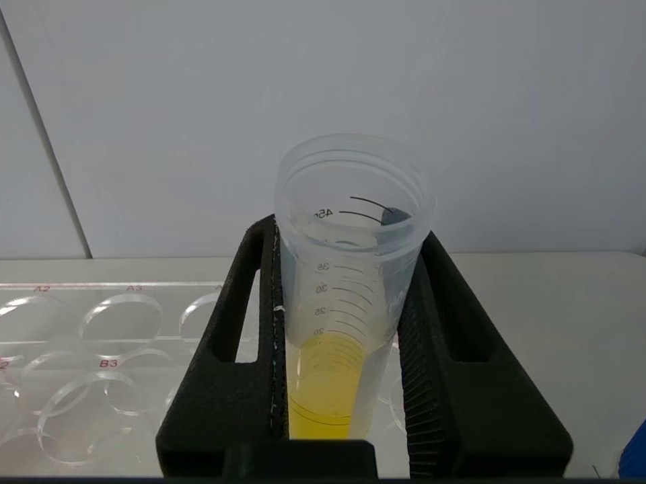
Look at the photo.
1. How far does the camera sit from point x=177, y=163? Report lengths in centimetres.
~25.4cm
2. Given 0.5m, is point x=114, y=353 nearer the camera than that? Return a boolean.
true
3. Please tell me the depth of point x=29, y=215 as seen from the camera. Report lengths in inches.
~10.5in
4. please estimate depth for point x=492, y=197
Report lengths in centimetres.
~29.5cm
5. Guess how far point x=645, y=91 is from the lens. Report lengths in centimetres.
~26.0cm
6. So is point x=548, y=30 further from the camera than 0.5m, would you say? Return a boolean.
false
